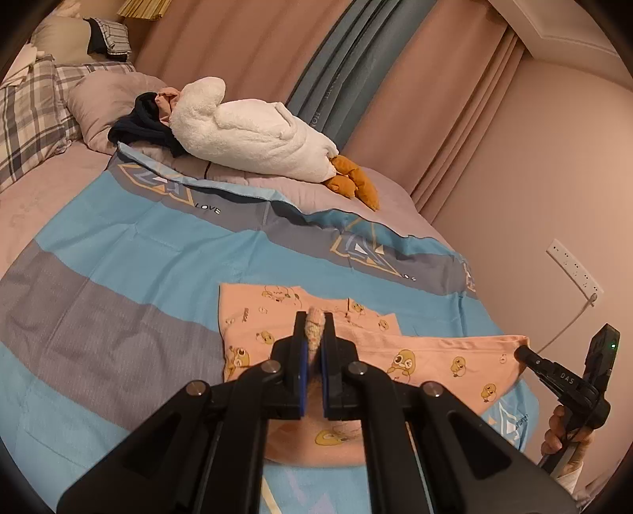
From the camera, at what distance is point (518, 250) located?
1.034 m

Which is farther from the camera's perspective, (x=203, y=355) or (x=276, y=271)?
(x=276, y=271)

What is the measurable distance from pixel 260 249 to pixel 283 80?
109.8 centimetres

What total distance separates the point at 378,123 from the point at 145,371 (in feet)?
4.938

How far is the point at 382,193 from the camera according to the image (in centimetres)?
115.9

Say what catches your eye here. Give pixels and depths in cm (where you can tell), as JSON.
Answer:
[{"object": "cable", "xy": [571, 322]}, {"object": "white plush goose", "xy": [253, 138], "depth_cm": 52.4}]

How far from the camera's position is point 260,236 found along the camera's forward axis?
486 millimetres

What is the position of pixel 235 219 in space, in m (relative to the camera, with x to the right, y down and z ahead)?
(-0.181, -0.087, 0.514)

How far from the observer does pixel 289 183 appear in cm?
64.8

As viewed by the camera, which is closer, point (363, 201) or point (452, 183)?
point (363, 201)

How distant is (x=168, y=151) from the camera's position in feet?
1.706

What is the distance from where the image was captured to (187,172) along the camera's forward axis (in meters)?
0.550

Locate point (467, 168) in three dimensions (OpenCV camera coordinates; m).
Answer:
(1.124, -0.674, 1.474)

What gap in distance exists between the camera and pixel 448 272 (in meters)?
0.786

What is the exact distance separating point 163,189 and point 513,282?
62.16 inches

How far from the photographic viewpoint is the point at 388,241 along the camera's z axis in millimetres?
733

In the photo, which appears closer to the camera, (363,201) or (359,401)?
(359,401)

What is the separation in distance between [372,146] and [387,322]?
47.23 inches
